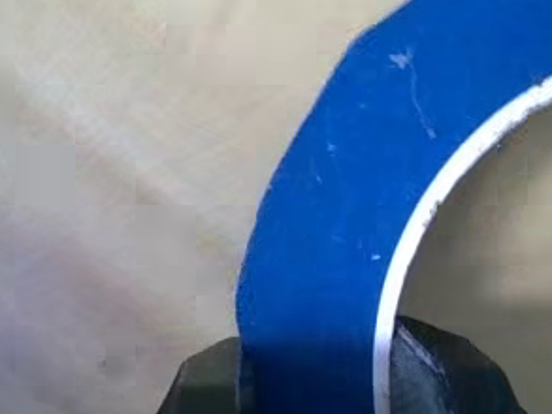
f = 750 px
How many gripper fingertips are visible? Two gripper fingertips are visible.
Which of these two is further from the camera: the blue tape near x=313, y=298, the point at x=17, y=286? the point at x=17, y=286
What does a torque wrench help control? How tightly a fastener is turned
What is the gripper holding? A roll of blue tape
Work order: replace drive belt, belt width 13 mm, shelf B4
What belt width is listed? The listed belt width is 13 mm.
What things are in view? Blue tape roll, dark gripper fingertips, pale surface
